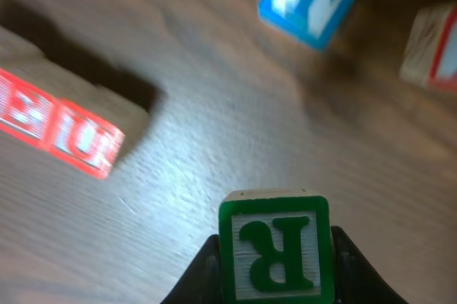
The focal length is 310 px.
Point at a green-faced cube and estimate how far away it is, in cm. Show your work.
Pixel: (274, 226)
Endpoints: (220, 253), (331, 245)
Size in the image = sqrt((331 - 220)^2 + (253 - 245)^2) = 111 px
True size: about 2.9 cm
Depth = focal length * true size / size in the image = 310 * 2.9 / 111 = 8.1 cm
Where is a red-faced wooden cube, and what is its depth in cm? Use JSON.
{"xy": [20, 107], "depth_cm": 13.7}
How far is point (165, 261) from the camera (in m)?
0.20
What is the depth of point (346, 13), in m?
0.14
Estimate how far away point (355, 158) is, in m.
0.17
